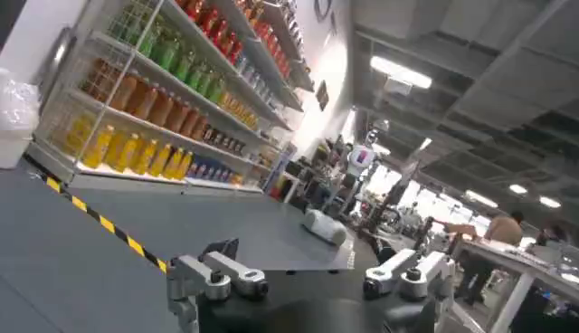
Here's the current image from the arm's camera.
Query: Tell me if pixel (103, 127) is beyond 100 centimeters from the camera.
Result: yes
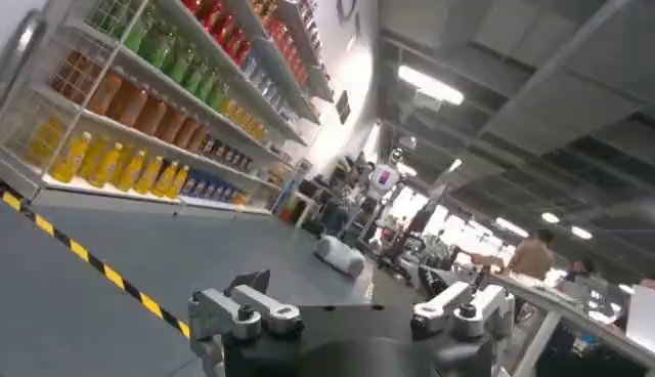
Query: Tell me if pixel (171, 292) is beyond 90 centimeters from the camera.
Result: yes
